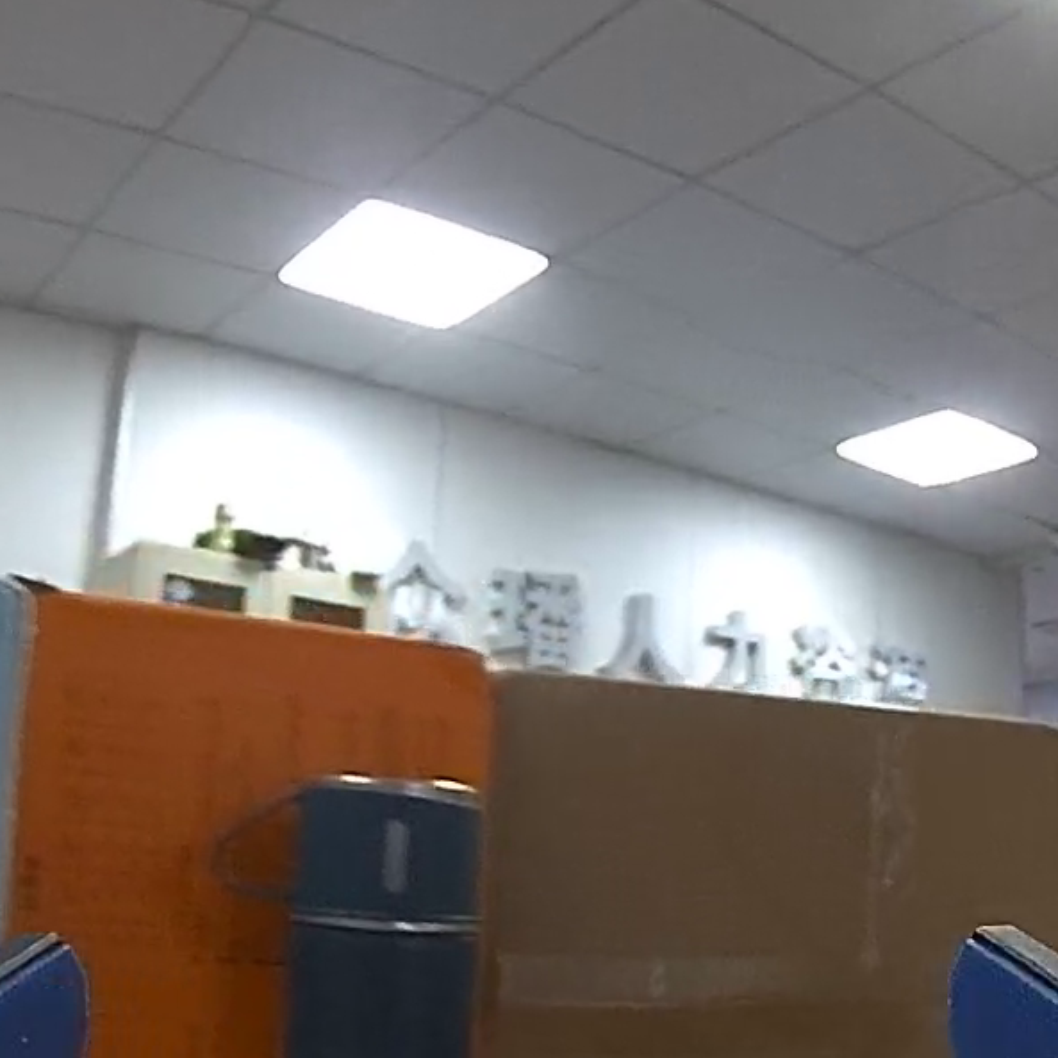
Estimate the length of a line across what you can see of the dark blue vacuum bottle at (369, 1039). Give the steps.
Physical span: about 6.1 cm
Opposite edges: (285, 1037), (470, 1042)
Apparent span = sqrt((470 - 285)^2 + (1042 - 1037)^2) = 185 px
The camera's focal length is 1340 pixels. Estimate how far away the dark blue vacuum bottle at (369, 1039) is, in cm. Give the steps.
Distance = focal length * physical span / apparent span = 1340 * 6.1 / 185 = 44.2 cm
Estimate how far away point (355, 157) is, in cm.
326.4
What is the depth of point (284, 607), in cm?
401.7
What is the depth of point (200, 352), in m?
4.390
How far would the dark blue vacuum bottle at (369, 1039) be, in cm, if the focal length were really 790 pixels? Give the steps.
Distance = focal length * physical span / apparent span = 790 * 6.1 / 185 = 26.0 cm
